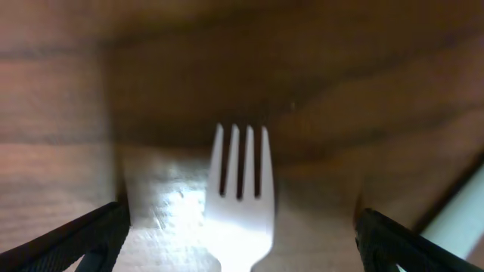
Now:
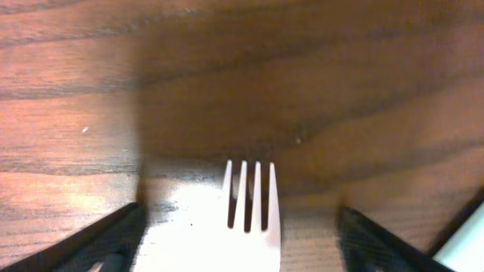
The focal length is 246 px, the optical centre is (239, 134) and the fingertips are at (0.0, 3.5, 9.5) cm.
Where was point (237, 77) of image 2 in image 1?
[226, 35]
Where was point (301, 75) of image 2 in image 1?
[294, 32]
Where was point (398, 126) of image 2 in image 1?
[395, 89]
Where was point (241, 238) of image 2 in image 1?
[233, 210]
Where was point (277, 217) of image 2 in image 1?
[271, 183]
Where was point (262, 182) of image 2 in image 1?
[255, 148]
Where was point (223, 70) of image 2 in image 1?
[212, 27]
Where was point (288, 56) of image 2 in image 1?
[280, 11]
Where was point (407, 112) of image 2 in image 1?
[404, 73]
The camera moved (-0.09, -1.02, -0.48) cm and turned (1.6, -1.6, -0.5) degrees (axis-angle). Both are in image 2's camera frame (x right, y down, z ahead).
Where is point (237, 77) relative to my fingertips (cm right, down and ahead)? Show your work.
Same point in image 1: (226, 35)
Lens distortion: small
Corrected for the turn = (226, 35) rotated by (-1.6, 1.6, 0.5) degrees = (234, 43)
Disparity in y = 43 - 77 = -34 px
Pixels from centre = 43 - 134 = -91 px
Depth = (focal length · move down - pixels from centre · move ahead) / disparity = (246 · (-1.02) - (-91) · (-0.48)) / (-34) = (-250.92 - 43.68) / (-34) = -294.6 / (-34) = 8.7 cm
Right of the camera = (x - centre x) · depth / focal length = (237 - 239) · 8.7 / 246 = -0.1 cm
Down from the camera = (y - centre y) · depth / focal length = (77 - 134) · 8.7 / 246 = -2.0 cm
From the fingertips = (right, down, depth) - fingertips = (-0.1, -2.0, 8.7) - (0.0, 3.5, 9.5) = (-0.1, -5.5, -0.8) cm
Between the fingers? no
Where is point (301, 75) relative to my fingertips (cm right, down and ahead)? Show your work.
Same point in image 1: (294, 32)
Lens distortion: small
Corrected for the turn = (294, 32) rotated by (-1.6, 1.6, 0.5) degrees = (301, 40)
Disparity in y = 40 - 75 = -35 px
Pixels from centre = 40 - 134 = -94 px
Depth = (focal length · move down - pixels from centre · move ahead) / disparity = (246 · (-1.02) - (-94) · (-0.48)) / (-35) = (-250.92 - 45.12) / (-35) = -296.04 / (-35) = 8.5 cm
Right of the camera = (x - centre x) · depth / focal length = (301 - 239) · 8.5 / 246 = 2.1 cm
Down from the camera = (y - centre y) · depth / focal length = (75 - 134) · 8.5 / 246 = -2.0 cm
From the fingertips = (right, down, depth) - fingertips = (2.1, -2.0, 8.5) - (0.0, 3.5, 9.5) = (2.1, -5.5, -1.0) cm
Between the fingers? no
